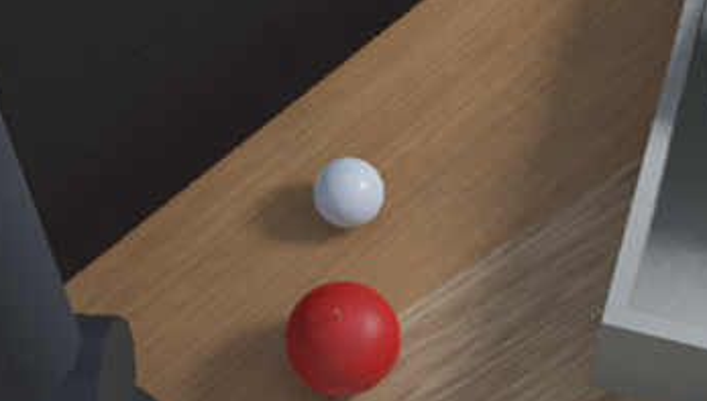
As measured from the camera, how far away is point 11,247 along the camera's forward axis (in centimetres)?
81.0

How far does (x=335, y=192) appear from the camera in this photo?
1138mm

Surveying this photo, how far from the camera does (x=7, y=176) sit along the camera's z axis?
0.786 m

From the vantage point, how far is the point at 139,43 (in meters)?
1.365

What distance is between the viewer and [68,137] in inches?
54.54

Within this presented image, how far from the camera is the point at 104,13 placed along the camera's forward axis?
1302 millimetres

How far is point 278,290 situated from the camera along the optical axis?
115.9cm
